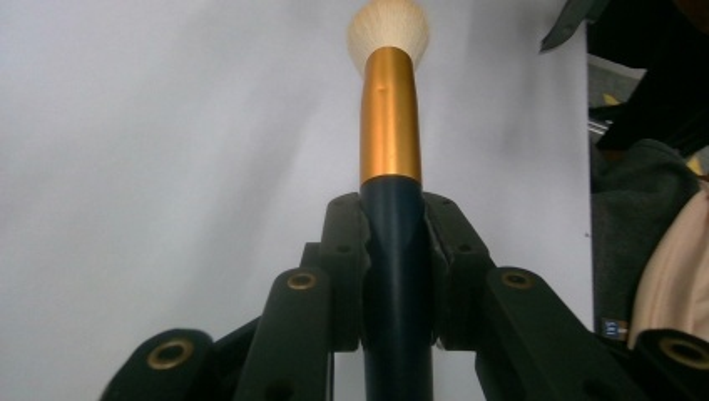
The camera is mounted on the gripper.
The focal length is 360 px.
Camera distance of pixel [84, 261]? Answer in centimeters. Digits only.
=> 14.5
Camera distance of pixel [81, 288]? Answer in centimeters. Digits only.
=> 14.0
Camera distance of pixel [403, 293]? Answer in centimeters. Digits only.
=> 7.6
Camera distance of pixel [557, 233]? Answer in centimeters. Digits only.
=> 19.5
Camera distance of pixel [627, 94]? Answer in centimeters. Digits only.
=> 141.3
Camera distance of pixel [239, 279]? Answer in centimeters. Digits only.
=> 15.2
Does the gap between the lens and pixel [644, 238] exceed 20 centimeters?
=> Yes.
